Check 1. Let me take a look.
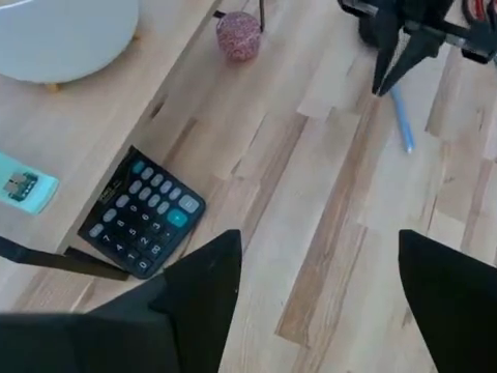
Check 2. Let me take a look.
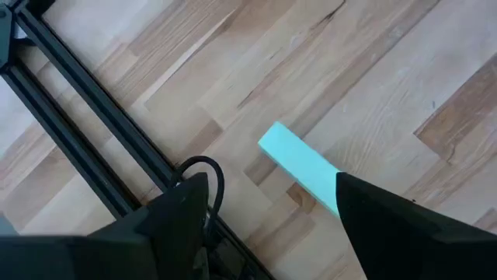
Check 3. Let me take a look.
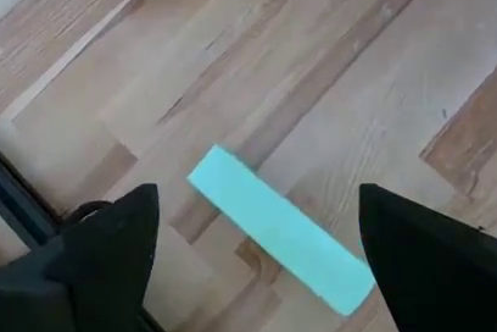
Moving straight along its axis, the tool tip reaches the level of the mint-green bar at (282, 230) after 0.079 metres.
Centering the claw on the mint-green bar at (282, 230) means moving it 0.019 metres right and 0.060 metres down.
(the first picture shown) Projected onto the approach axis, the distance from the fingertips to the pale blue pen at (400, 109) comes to 0.410 metres.
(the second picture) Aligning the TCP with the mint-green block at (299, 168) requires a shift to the right.
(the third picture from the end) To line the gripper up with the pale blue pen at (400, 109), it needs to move 0.151 metres right.
